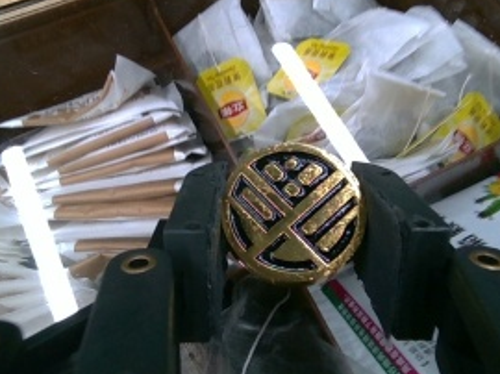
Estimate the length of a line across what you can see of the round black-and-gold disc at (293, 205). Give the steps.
Actual span ≈ 3.1 cm
Opposite edges: (293, 145), (293, 282)
Apparent span = 282 − 145 = 137 px
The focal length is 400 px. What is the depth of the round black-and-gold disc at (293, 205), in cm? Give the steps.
Depth = focal length × actual span / apparent span = 400 × 3.1 / 137 = 9.1 cm
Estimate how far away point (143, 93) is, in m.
0.18
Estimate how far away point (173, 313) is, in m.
0.06
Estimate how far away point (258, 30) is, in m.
0.18
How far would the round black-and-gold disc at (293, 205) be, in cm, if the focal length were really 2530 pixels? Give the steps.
Depth = focal length × actual span / apparent span = 2530 × 3.1 / 137 = 57.2 cm
